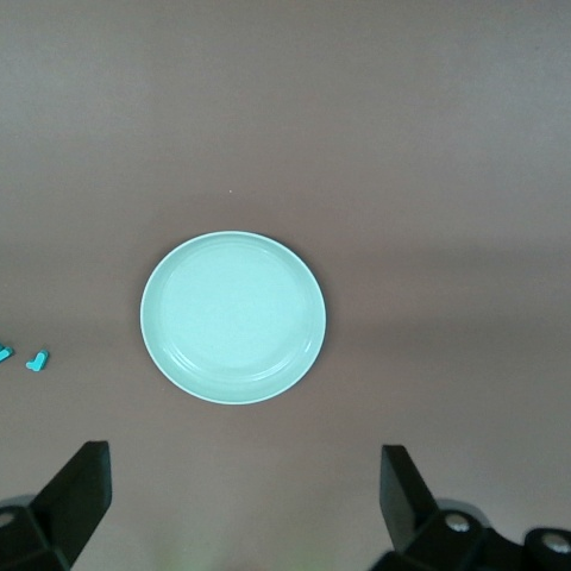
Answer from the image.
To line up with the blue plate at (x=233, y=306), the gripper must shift left.
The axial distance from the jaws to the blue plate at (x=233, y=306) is 14 in.
